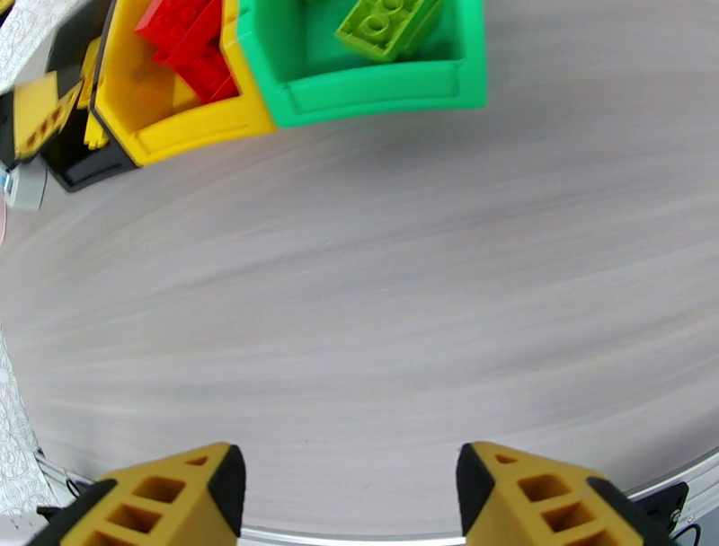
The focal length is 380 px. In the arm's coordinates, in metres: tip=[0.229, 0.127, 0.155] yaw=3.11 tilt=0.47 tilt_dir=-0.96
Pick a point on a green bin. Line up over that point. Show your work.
Green bin: at (360, 94)
Where the gripper would land: (431, 334)
Error right in the picture: about -0.031 m
Error up in the picture: about 0.134 m
Picture right, in the arm's axes = (cos(yaw), sin(yaw)) = (cos(3.11), sin(3.11)) = (-1.000, 0.032)
Picture up, in the arm's axes = (-sin(yaw), cos(yaw)) = (-0.032, -1.000)
Move = error right * picture right + error up * picture up = -0.031 * (-1.000, 0.032) + 0.134 * (-0.032, -1.000) = (0.027, -0.135) m
New position = tip + move = (0.229, 0.127) + (0.027, -0.135) = (0.256, -0.008) m
Distance to move = sqrt(0.027^2 + (-0.135)^2) = 0.138 m
Lined up before moving (within 0.02 m)? 0.138 >= 0.02, so no
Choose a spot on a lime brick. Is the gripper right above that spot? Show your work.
Lime brick: at (386, 28)
Where the gripper would land: (431, 334)
Error right in the picture: about -0.014 m
Error up in the picture: about 0.171 m
Picture right, in the arm's axes = (cos(yaw), sin(yaw)) = (cos(3.11), sin(3.11)) = (-1.000, 0.032)
Picture up, in the arm's axes = (-sin(yaw), cos(yaw)) = (-0.032, -1.000)
Move = error right * picture right + error up * picture up = -0.014 * (-1.000, 0.032) + 0.171 * (-0.032, -1.000) = (0.009, -0.171) m
New position = tip + move = (0.229, 0.127) + (0.009, -0.171) = (0.238, -0.044) m
Distance to move = sqrt(0.009^2 + (-0.171)^2) = 0.171 m
Lined up (within 0.02 m)? 0.171 >= 0.02, so no
